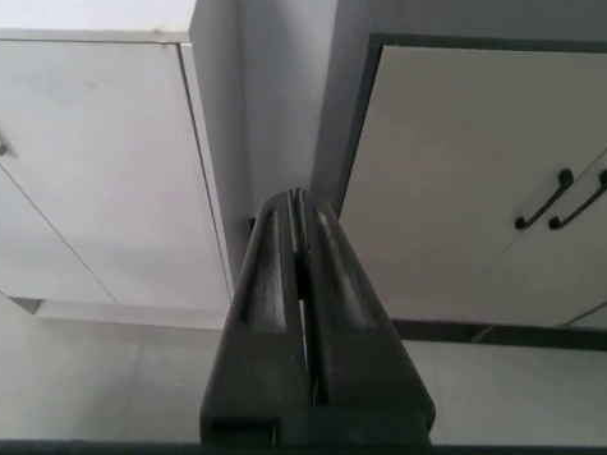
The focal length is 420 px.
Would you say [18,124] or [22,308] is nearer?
[18,124]

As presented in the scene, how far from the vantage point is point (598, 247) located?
2.425 ft

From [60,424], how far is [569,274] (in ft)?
3.820

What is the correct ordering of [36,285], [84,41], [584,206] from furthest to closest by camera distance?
[36,285] > [584,206] > [84,41]

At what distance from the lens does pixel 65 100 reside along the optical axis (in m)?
0.445

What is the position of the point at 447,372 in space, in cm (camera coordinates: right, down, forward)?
(37.0, 37.5, 112.1)

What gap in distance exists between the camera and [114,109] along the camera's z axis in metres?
0.457

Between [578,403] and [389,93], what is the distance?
1071mm

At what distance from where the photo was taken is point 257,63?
2.517 ft

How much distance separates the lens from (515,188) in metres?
0.598

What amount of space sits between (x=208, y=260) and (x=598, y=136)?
592 mm

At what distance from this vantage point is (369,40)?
40.6cm

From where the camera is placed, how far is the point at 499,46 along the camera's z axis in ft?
1.379

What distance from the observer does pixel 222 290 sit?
2.829 feet

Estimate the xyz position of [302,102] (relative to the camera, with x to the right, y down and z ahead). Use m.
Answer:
(-0.005, -0.253, 0.849)

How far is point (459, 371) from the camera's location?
1126 millimetres

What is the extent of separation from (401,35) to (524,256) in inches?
20.41

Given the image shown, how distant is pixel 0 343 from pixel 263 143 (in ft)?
2.834

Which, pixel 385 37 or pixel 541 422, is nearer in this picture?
pixel 385 37

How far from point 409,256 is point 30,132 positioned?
1.990ft

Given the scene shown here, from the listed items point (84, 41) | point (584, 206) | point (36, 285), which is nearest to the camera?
point (84, 41)

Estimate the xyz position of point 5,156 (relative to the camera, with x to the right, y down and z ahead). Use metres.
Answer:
(-0.399, -0.095, 0.523)

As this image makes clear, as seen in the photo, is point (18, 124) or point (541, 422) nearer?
point (18, 124)
